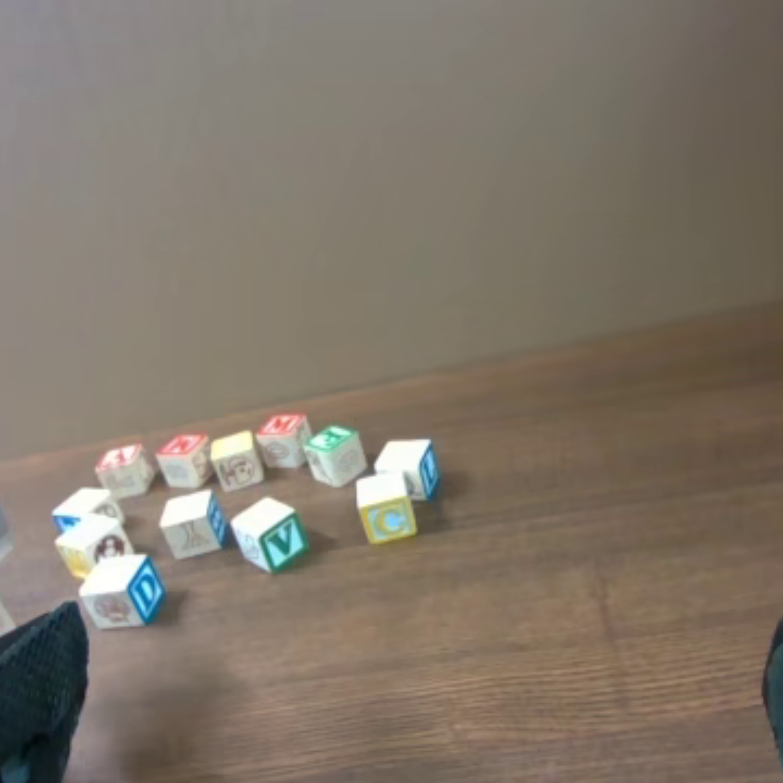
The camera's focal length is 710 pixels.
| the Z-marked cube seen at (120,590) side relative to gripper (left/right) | left |
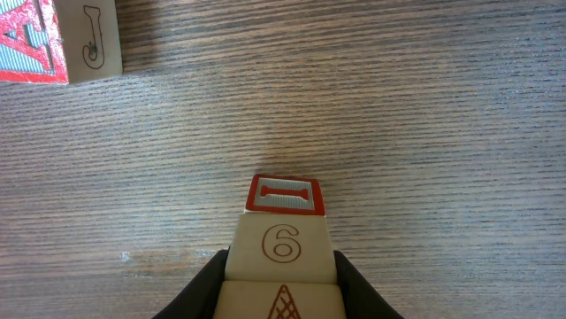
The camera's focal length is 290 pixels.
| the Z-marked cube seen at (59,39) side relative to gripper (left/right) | left |
